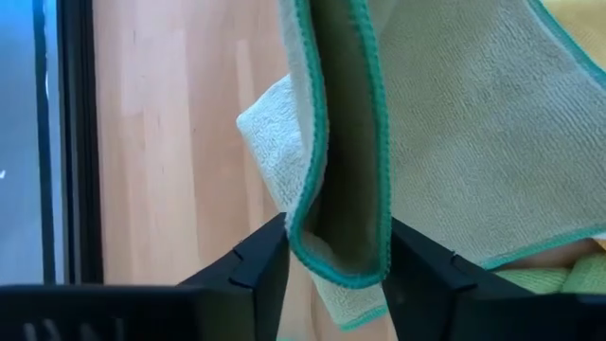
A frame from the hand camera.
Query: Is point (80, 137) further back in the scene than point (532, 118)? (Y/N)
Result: Y
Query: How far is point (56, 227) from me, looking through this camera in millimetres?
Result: Roughly 275 mm from the viewpoint.
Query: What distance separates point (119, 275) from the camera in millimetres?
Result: Maybe 267 mm.
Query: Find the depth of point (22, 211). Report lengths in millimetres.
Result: 293 mm, roughly.
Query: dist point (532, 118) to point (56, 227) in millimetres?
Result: 381 mm or so.
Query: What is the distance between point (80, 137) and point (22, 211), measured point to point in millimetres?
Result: That's roughly 99 mm.
